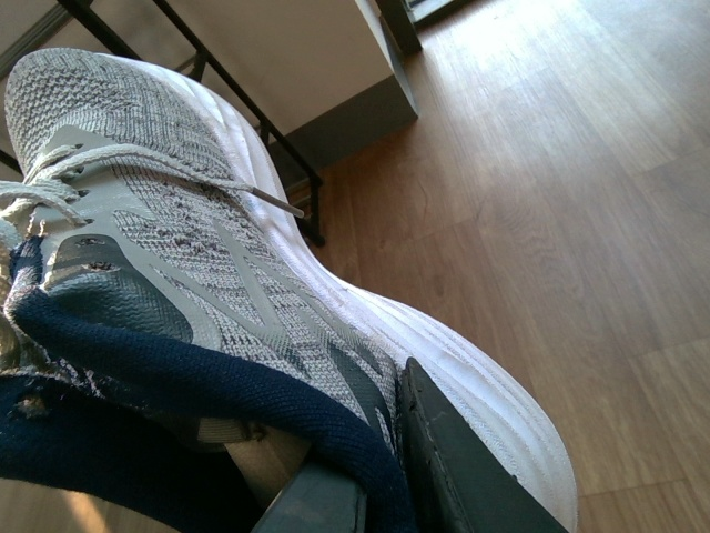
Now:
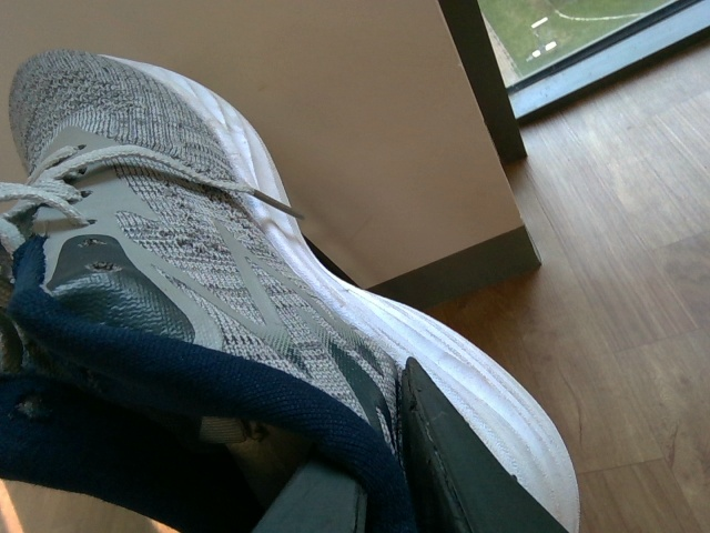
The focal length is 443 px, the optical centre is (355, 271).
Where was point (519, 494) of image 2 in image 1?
on the gripper
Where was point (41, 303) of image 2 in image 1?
on the gripper
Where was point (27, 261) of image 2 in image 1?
on the gripper
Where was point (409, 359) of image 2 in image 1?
on the gripper
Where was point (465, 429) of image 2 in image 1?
on the gripper
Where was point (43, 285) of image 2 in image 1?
on the gripper
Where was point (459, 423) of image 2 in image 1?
on the gripper
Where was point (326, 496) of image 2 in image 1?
on the gripper
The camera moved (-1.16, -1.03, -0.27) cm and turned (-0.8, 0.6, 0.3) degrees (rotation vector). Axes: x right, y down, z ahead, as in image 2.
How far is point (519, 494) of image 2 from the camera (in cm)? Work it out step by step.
In image 1: it moves with the camera, so can't triangulate
Depth ≈ 6.3 cm
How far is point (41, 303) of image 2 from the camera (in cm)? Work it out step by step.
In image 1: it moves with the camera, so can't triangulate
Depth ≈ 6.9 cm
